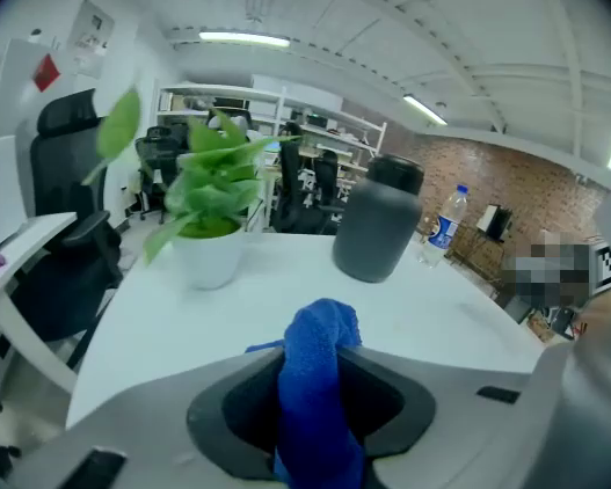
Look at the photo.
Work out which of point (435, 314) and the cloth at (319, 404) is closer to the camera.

The cloth at (319, 404)

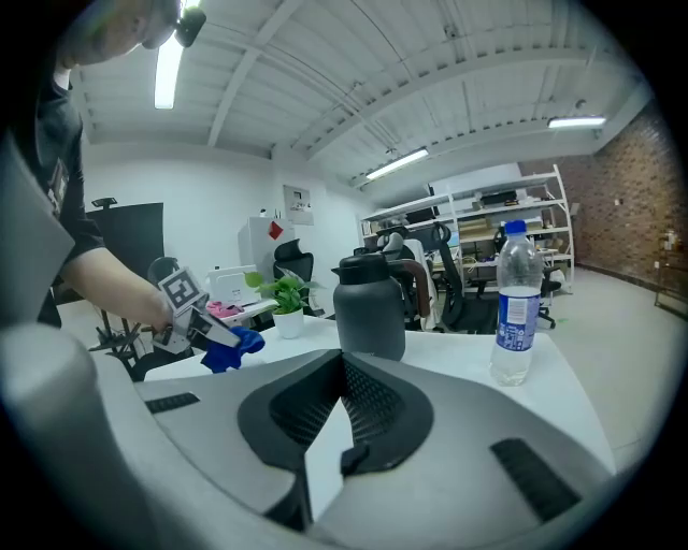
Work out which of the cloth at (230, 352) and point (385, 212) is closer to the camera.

The cloth at (230, 352)

